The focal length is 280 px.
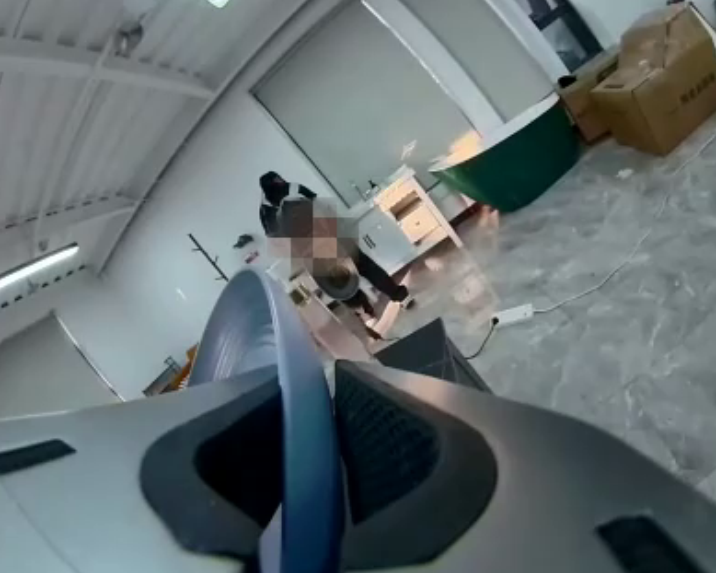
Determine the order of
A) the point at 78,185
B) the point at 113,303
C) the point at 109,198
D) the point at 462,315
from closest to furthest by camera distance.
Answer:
the point at 462,315 < the point at 78,185 < the point at 109,198 < the point at 113,303

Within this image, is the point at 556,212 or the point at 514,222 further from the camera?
the point at 514,222

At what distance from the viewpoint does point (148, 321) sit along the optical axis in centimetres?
394.1

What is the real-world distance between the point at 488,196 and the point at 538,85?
143.8cm

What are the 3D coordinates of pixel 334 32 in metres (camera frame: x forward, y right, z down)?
(2.086, -0.190, -2.542)

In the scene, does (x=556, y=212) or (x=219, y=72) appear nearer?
(x=556, y=212)

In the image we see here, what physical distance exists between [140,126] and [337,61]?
2.154m

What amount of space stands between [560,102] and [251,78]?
2950 mm

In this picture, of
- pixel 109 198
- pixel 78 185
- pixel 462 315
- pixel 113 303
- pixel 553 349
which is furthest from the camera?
pixel 113 303

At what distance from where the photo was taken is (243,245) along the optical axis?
9.964 ft

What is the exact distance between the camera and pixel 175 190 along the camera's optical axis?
9.519 ft

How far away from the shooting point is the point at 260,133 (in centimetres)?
255.8

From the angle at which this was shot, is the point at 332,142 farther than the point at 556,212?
Yes

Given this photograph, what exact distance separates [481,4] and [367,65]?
4.479ft

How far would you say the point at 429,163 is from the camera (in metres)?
2.577

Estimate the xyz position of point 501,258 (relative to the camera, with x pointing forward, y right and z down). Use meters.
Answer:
(1.796, 0.970, -0.159)

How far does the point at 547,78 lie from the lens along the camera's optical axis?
2026 millimetres

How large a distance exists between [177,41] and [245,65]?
3.041 ft

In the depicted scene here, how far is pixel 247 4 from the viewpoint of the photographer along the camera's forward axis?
1540 mm

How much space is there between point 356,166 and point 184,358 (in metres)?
3.986

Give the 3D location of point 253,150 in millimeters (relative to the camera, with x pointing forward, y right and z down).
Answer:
(2638, -1137, -1456)

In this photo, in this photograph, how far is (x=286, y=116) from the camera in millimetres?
2529

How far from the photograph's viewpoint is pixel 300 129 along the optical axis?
8.455 feet
